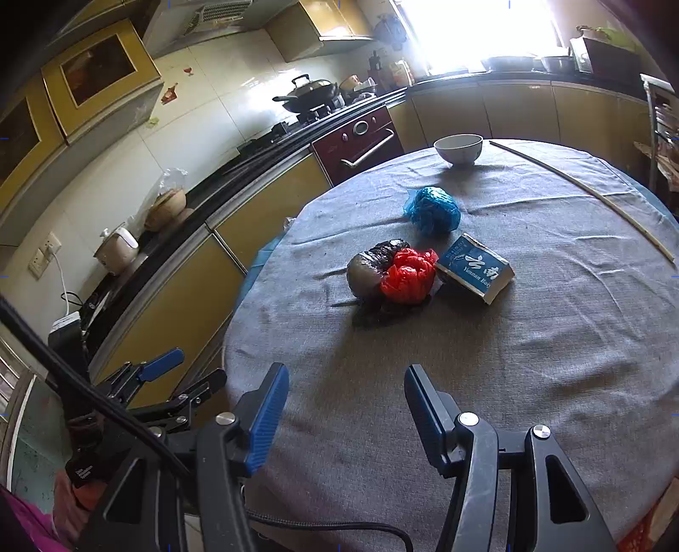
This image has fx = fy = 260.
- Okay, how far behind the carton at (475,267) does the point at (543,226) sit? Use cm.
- approx. 3.9 cm
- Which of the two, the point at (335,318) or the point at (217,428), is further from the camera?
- the point at (335,318)
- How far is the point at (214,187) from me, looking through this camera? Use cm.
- approx. 89.0 cm
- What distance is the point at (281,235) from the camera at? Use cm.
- approx. 59.3 cm
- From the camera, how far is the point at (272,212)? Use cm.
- approx. 67.3 cm
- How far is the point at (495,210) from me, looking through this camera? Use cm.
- approx. 33.9 cm
